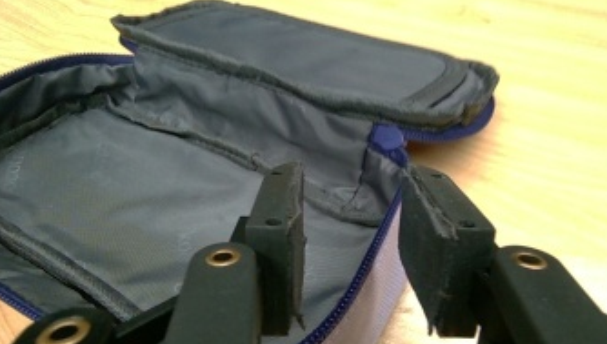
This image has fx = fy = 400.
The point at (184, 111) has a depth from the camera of 22 centimetres.
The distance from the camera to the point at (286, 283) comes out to 7 centimetres.
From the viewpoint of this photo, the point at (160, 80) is 22 centimetres away.
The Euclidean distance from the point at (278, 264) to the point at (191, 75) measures 16 centimetres.
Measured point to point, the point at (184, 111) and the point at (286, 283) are 17 centimetres apart.
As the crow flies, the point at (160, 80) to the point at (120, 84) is 3 centimetres.
